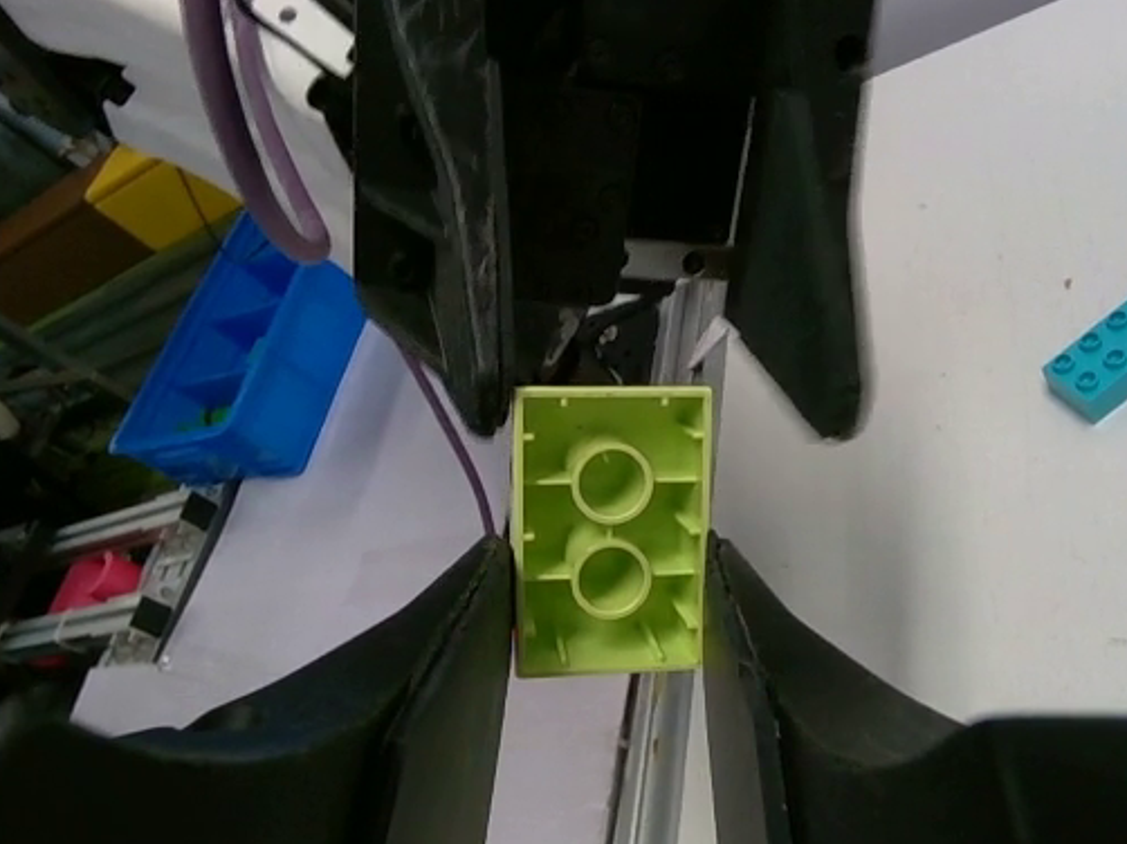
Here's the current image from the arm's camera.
the small lime-green studded plastic brick grasp width: 31 mm
the small lime-green studded plastic brick real-world length: 46 mm
distance camera to the small lime-green studded plastic brick: 141 mm
